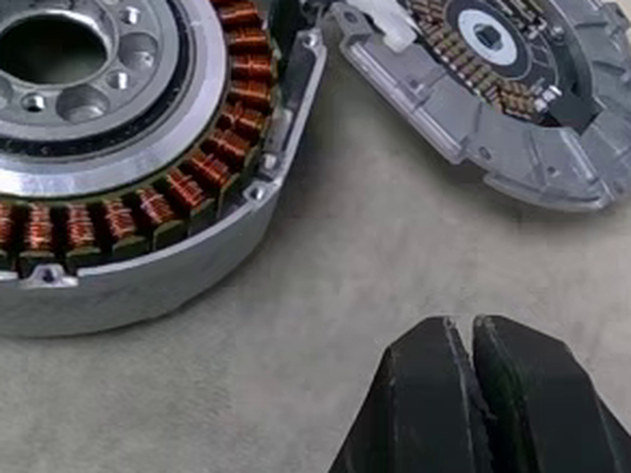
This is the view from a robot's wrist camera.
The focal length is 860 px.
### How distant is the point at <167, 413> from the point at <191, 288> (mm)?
21

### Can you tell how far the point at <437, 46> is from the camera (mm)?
169

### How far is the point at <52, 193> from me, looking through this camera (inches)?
5.1

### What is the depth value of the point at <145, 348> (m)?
0.146

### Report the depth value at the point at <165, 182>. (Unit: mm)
139

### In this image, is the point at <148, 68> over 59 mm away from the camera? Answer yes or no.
yes

